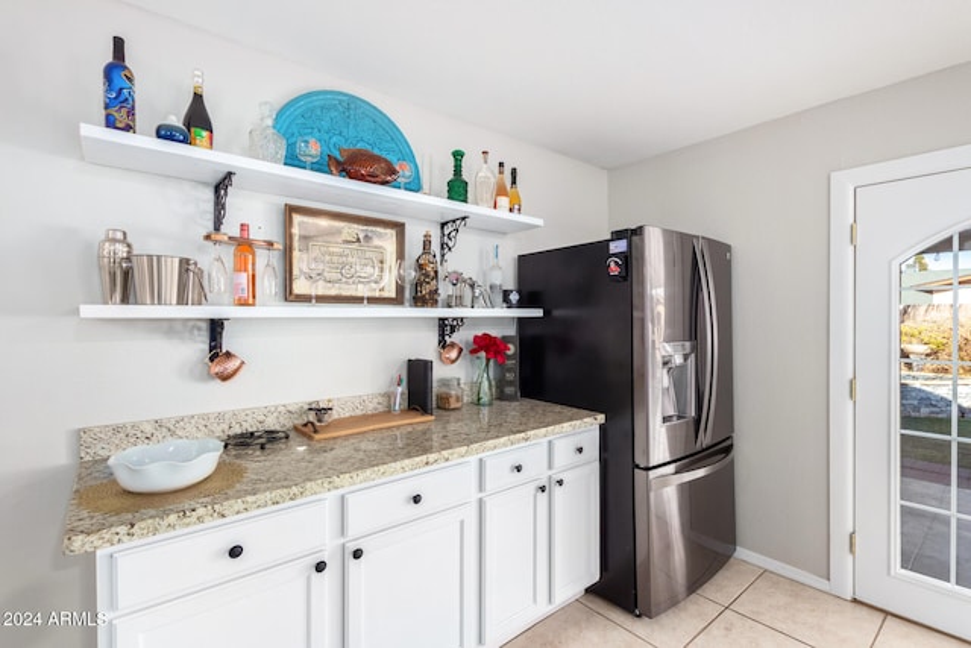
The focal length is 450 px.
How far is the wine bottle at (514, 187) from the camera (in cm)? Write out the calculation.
Opposite edges: (514, 167), (515, 213)
True size: about 24.8 cm
Apparent size = sqrt((515 - 514)^2 + (213 - 167)^2) = 46 px
Depth = focal length * true size / apparent size = 450 * 24.8 / 46 = 242.6 cm
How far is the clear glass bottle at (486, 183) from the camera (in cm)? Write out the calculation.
Opposite edges: (486, 150), (485, 207)
True size: about 29.5 cm
Apparent size = sqrt((486 - 485)^2 + (207 - 150)^2) = 57 px
Depth = focal length * true size / apparent size = 450 * 29.5 / 57 = 232.9 cm
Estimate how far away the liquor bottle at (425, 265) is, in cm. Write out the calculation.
Opposite edges: (429, 232), (424, 307)
True size: about 35.5 cm
Apparent size = sqrt((429 - 424)^2 + (307 - 232)^2) = 75 px
Depth = focal length * true size / apparent size = 450 * 35.5 / 75 = 213.0 cm
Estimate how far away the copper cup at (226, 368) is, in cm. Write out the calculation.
Opposite edges: (208, 364), (245, 364)
True size: about 13.5 cm
Apparent size = 245 - 208 = 37 px
Depth = focal length * true size / apparent size = 450 * 13.5 / 37 = 164.2 cm
